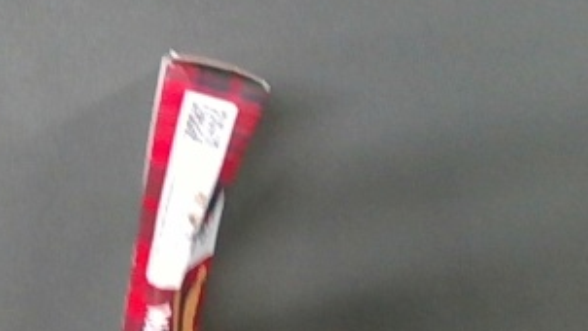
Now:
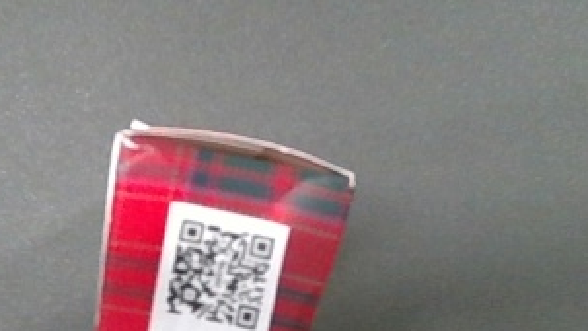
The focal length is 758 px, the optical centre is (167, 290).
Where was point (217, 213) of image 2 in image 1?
[203, 97]
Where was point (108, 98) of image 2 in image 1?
[147, 13]
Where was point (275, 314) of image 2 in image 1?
[226, 144]
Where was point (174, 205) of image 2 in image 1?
[184, 92]
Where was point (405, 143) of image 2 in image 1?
[322, 53]
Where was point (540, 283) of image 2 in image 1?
[394, 143]
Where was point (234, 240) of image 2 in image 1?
[210, 109]
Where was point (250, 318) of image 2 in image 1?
[214, 145]
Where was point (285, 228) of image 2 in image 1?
[233, 106]
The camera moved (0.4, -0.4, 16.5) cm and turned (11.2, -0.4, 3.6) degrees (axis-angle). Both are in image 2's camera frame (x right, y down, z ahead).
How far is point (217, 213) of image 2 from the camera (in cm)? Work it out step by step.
In image 1: (203, 97)
Lens distortion: small
With the camera's turn undone = (203, 97) rotated by (-11.2, 0.4, -3.6) degrees = (200, 247)
Parallax in y = 247 - 213 = 34 px
Pixels from centre = 247 - 290 = -43 px
Depth = (focal length * move down - pixels from centre * move ahead) / parallax = (758 * (-0.4) - (-43) * 16.5) / 34 = (-303.2 - (-709.5)) / 34 = 406.3 / 34 = 12.0 cm
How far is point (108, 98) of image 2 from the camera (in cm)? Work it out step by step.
In image 1: (147, 13)
Lens distortion: small
With the camera's turn undone = (147, 13) rotated by (-11.2, 0.4, -3.6) degrees = (141, 173)
Parallax in y = 173 - 98 = 75 px
Pixels from centre = 173 - 290 = -117 px
Depth = (focal length * move down - pixels from centre * move ahead) / parallax = (758 * (-0.4) - (-117) * 16.5) / 75 = (-303.2 - (-1930.5)) / 75 = 1627.3 / 75 = 21.7 cm
